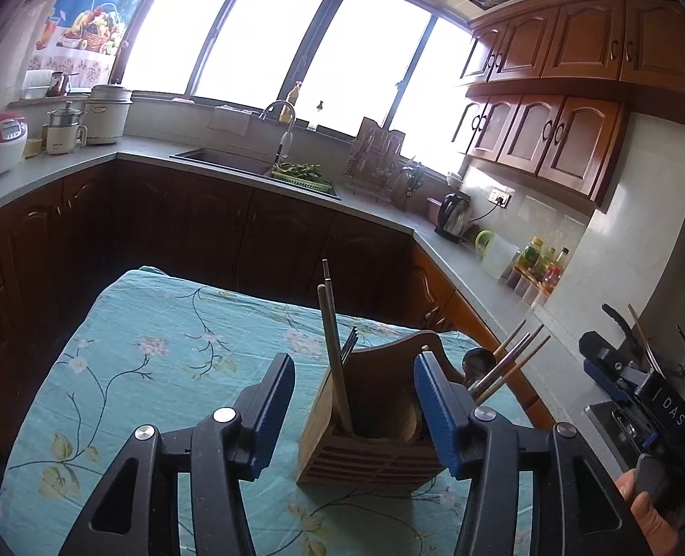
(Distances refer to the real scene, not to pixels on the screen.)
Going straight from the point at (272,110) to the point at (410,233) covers 109.2cm.
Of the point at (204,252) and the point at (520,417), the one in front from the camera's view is the point at (520,417).
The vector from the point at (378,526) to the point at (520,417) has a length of 34.5cm.
